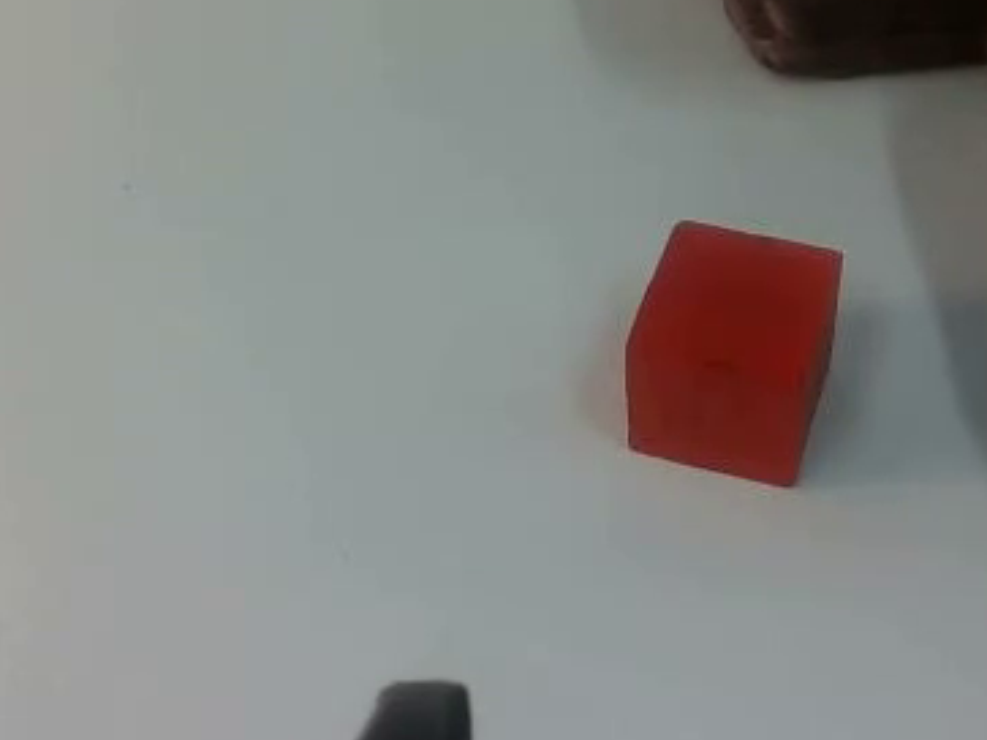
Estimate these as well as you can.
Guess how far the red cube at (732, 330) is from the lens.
43.8 centimeters
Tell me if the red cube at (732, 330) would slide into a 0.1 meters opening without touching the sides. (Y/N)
Y
